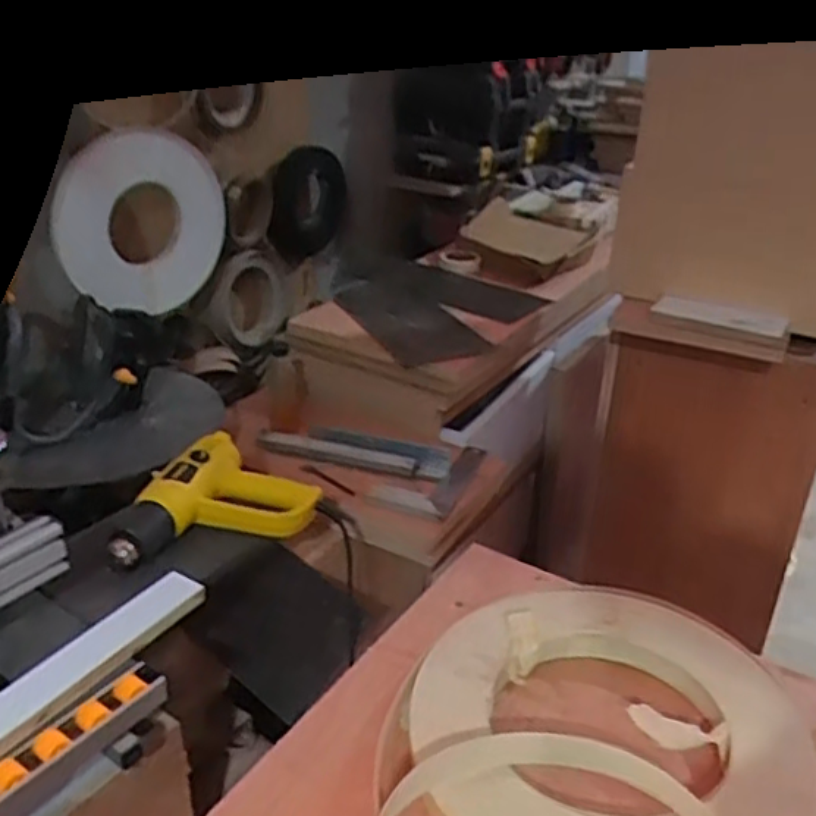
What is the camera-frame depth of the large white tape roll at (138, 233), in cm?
151.6
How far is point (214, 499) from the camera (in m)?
1.044
